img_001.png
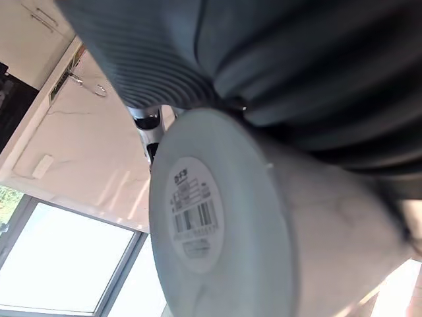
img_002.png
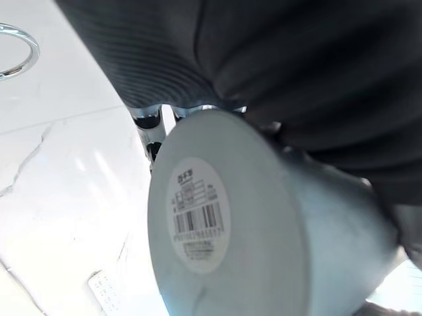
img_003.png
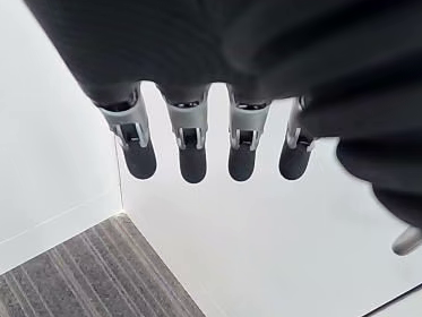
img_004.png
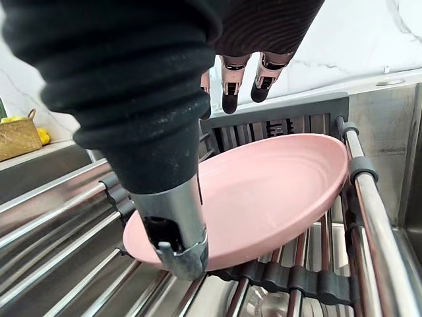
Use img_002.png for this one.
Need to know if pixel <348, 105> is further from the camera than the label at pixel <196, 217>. No.
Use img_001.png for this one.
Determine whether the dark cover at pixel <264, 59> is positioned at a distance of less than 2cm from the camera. No.
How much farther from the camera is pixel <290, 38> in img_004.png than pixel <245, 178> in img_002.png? 2.6cm.
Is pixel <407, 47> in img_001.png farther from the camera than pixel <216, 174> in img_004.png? No.
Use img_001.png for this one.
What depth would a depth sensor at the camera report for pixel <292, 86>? 5.4cm.
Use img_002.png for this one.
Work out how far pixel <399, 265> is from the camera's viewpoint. 7.3cm.
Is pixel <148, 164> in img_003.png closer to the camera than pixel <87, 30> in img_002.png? No.
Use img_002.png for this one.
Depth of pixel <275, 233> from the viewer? 6.0cm.
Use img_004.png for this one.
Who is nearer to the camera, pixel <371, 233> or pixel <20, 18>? Pixel <20, 18>.
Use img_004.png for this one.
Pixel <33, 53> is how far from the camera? 4.1cm.
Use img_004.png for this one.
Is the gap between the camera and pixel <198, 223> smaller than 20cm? Yes.
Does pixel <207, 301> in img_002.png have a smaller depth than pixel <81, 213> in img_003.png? Yes.
